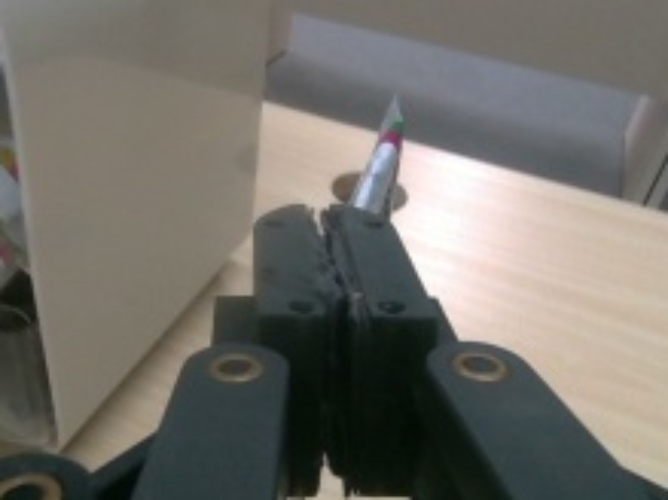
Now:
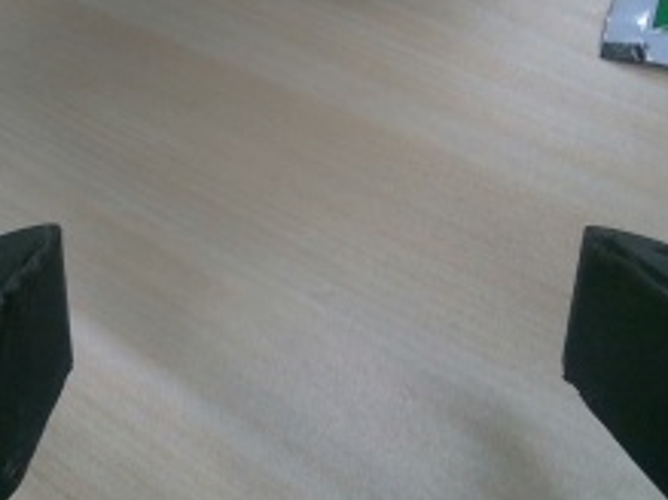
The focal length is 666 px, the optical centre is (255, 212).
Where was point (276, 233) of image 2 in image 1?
out of view
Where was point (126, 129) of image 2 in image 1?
out of view
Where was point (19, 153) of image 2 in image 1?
out of view
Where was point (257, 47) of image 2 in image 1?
out of view
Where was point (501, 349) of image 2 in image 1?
out of view
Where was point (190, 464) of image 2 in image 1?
out of view
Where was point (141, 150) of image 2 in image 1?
out of view
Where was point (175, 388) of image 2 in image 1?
out of view
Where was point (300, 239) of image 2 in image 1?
out of view
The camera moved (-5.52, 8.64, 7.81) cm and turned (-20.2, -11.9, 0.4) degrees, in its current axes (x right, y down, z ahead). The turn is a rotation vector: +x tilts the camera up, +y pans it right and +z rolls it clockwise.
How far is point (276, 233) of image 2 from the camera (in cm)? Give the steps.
Same point in image 1: out of view, so can't triangulate
Estimated depth ≈ 14.5 cm
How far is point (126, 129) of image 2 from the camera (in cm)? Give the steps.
Same point in image 1: out of view, so can't triangulate
Estimated depth ≈ 16.5 cm
